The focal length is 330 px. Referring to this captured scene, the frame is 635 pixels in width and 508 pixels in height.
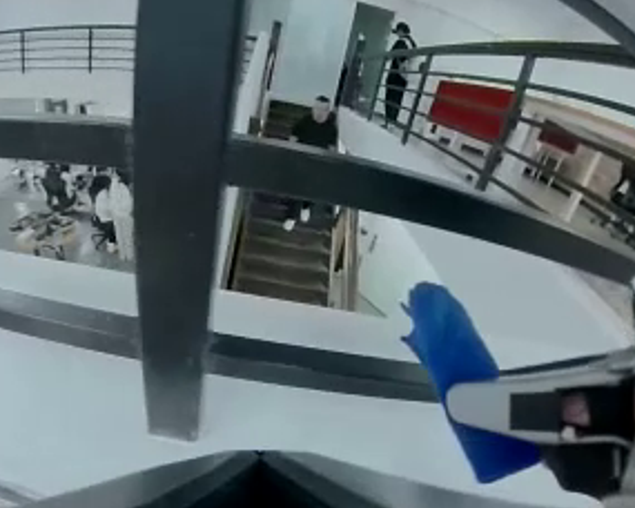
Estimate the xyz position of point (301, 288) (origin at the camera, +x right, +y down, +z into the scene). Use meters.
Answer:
(-0.193, 0.440, 4.277)

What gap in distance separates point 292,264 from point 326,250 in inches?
20.32

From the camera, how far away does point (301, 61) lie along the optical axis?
269.63 inches

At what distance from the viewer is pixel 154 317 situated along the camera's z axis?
0.803 ft

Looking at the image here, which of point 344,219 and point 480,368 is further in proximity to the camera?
point 344,219

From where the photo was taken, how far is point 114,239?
5.085m

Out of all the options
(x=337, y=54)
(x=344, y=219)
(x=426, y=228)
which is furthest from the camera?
(x=337, y=54)

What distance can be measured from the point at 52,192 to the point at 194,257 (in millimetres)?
6876

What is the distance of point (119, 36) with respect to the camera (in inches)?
188.04

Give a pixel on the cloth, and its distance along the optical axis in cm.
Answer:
(444,342), 21.7 cm

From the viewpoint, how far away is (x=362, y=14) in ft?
21.704

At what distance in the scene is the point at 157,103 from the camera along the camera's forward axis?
17.1 cm

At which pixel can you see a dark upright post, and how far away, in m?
[208,45], 0.160 m

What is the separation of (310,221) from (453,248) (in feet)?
9.624

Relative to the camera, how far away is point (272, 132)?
527.6 centimetres

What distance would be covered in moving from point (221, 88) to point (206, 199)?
0.069 m

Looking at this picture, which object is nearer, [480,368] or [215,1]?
[215,1]

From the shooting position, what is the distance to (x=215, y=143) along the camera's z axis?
187 millimetres

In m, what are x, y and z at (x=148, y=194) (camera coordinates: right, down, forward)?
(-0.107, -0.040, 0.197)
